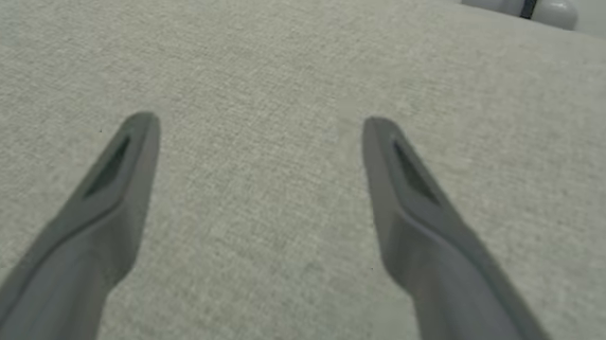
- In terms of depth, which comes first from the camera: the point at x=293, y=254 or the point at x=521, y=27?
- The point at x=293, y=254.
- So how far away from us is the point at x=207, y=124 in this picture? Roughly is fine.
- 19 cm.
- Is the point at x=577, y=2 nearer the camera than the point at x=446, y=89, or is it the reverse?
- The point at x=446, y=89.
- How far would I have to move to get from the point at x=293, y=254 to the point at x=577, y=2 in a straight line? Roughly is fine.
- 49 cm.
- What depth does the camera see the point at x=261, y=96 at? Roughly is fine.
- 20 cm.
